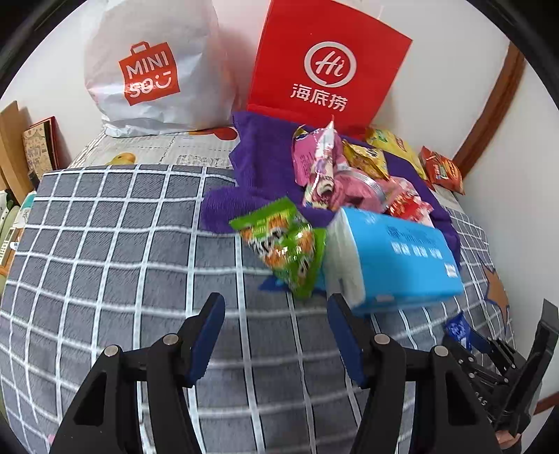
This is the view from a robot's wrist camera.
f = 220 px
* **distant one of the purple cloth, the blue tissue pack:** the purple cloth
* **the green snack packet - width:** 50 millimetres
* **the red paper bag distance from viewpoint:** 245 millimetres
